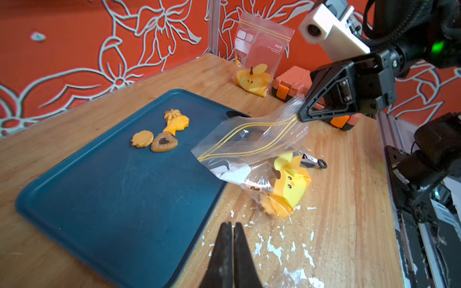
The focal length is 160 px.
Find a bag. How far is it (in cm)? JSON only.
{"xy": [263, 38], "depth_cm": 46.8}
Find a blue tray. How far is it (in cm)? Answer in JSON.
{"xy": [124, 203], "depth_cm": 25.5}
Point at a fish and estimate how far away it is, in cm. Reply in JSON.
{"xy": [178, 123], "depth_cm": 37.3}
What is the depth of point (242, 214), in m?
0.275
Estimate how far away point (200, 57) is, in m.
0.697
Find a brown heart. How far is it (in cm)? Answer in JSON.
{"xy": [165, 142], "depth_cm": 33.6}
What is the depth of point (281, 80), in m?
0.524
